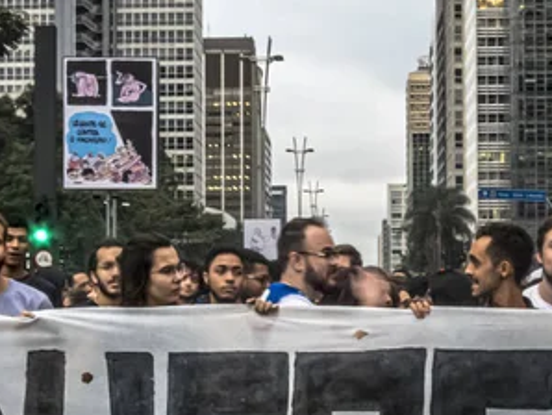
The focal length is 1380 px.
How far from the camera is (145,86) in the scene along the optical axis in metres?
26.8

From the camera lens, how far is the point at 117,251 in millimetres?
7808

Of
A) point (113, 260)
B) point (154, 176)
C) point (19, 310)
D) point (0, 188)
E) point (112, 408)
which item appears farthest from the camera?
point (0, 188)

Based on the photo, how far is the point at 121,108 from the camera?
2663 cm

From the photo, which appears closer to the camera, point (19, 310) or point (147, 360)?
point (147, 360)

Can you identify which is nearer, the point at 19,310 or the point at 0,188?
the point at 19,310

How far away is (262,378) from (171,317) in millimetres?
412

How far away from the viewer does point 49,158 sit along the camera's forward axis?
72.0 ft

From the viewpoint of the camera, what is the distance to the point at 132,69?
26.8m

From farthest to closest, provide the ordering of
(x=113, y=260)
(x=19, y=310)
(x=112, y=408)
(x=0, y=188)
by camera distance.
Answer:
(x=0, y=188), (x=113, y=260), (x=19, y=310), (x=112, y=408)

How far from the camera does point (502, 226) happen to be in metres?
5.68

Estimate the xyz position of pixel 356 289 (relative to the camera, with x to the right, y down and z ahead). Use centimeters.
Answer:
(45, 47, 777)

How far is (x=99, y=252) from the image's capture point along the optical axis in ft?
25.7

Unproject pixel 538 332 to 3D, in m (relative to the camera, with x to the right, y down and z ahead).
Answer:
(0.97, 0.46, 5.08)

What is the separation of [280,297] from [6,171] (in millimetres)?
47943

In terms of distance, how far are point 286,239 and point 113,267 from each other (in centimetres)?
151

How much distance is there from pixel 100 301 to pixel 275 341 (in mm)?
2865

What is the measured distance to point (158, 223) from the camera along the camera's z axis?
195 feet

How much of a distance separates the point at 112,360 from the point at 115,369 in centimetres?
4

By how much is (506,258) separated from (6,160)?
5178 cm

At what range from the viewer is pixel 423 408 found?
4.99 meters

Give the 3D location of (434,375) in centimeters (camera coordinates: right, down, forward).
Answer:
(58, 61, 503)

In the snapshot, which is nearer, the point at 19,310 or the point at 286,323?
the point at 286,323
